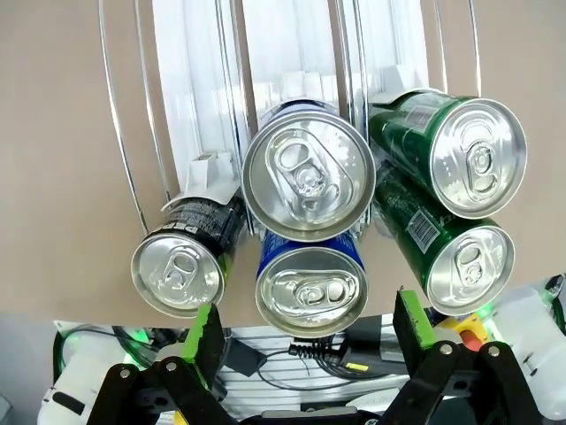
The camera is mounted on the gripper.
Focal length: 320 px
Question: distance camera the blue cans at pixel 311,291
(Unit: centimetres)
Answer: 13.8 cm

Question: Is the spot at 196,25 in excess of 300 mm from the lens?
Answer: No

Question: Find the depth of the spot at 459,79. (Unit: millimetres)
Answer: 226 mm

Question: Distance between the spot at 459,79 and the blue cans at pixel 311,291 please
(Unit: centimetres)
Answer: 22.1 cm

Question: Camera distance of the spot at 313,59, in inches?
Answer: 8.7 in

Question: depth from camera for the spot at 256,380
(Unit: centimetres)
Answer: 56.7 cm

